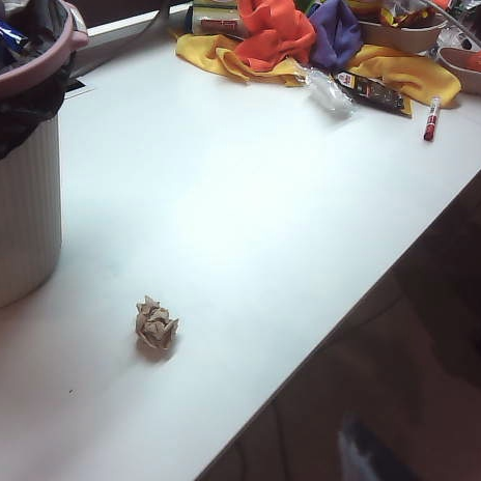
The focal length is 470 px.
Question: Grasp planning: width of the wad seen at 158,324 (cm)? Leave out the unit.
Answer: 4.7

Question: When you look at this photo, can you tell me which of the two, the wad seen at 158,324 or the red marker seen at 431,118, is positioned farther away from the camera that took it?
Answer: red marker

